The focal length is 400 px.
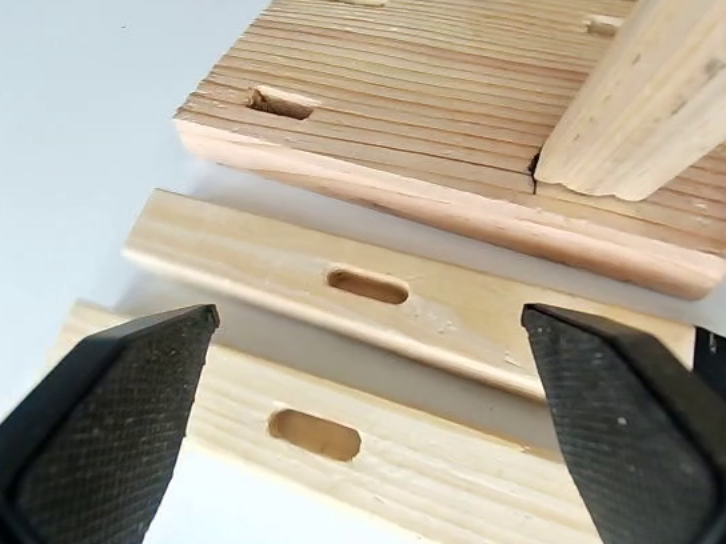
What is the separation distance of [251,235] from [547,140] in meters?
0.113

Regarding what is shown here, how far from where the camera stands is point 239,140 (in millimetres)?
184

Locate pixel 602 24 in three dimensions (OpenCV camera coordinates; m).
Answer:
(0.107, -0.110, 0.187)

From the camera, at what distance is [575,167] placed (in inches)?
5.34

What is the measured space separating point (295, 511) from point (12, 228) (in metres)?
0.200

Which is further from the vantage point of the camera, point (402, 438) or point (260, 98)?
point (260, 98)

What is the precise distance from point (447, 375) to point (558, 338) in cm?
6.4

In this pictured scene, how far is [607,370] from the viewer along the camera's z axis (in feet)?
0.219

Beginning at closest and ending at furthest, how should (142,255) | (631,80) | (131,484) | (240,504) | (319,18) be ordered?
(131,484)
(631,80)
(240,504)
(142,255)
(319,18)

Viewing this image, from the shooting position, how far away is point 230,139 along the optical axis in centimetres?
18.6

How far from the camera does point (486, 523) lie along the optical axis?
10.8 centimetres

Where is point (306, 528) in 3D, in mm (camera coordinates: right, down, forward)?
(-18, 80, 123)

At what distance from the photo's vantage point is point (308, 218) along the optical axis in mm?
185

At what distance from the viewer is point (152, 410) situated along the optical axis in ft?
0.230

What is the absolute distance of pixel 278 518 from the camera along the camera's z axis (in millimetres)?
125

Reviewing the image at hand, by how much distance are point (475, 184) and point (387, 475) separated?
104 mm

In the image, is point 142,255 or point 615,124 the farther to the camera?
point 142,255

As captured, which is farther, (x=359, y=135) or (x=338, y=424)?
(x=359, y=135)

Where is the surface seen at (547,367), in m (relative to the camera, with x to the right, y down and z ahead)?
(0.040, 0.021, 0.087)

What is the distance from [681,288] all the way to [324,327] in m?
0.127

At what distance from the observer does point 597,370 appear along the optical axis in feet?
0.228

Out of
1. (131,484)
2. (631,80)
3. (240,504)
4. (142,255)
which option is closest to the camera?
(131,484)

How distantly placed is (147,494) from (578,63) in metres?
0.210
